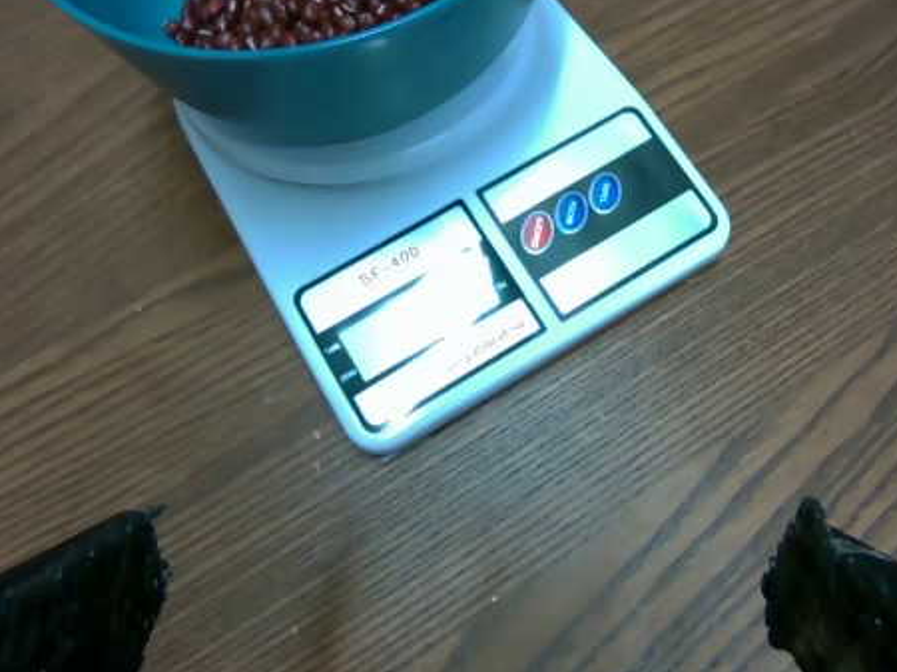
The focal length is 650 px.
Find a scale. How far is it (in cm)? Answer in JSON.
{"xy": [461, 238], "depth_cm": 22.6}
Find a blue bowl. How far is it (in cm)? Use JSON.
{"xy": [327, 92], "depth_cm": 17.2}
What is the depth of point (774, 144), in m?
0.25
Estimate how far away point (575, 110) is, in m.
0.24
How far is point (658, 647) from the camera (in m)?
0.20
